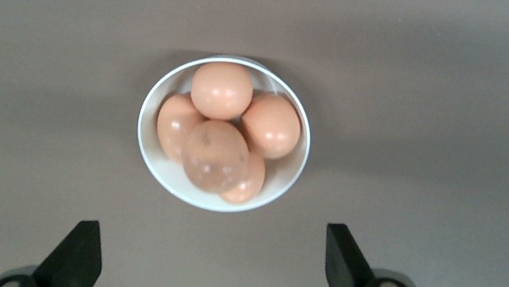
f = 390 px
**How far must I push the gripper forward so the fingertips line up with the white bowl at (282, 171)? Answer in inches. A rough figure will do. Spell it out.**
Five inches.

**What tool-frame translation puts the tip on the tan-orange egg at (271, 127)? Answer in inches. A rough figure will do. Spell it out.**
Right by one inch / up by one inch / forward by four inches.

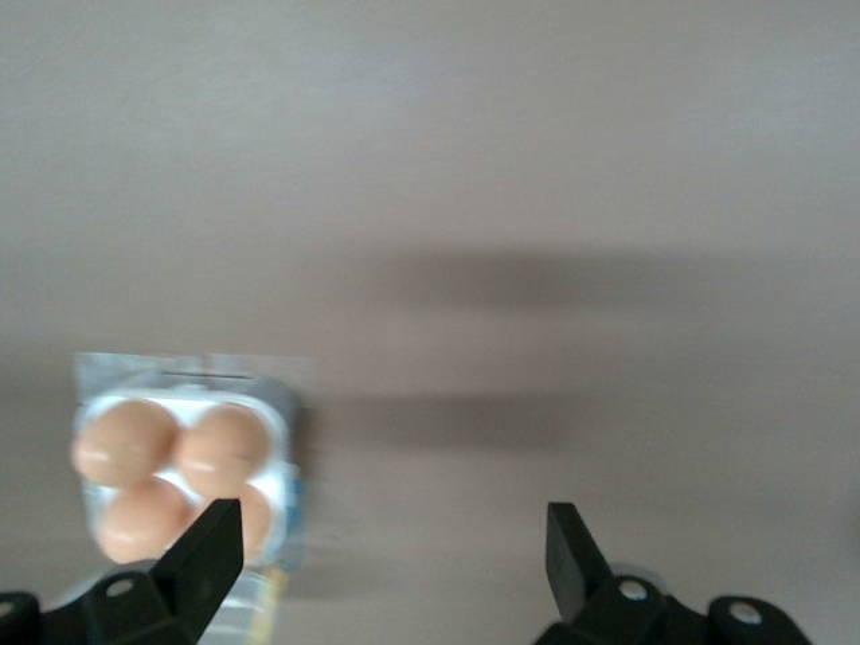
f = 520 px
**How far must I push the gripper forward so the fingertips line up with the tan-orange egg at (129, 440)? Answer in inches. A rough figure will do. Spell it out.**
Three inches.

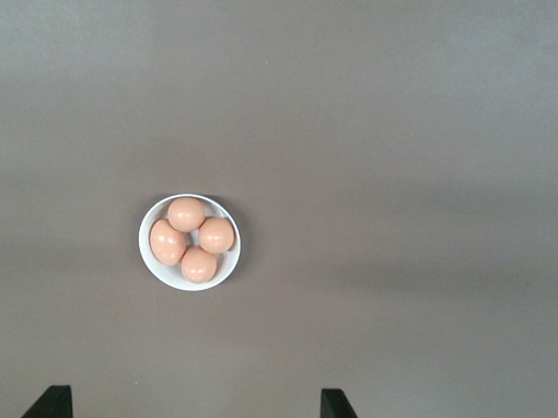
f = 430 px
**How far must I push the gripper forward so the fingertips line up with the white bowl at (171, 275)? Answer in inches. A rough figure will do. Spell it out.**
Fourteen inches.

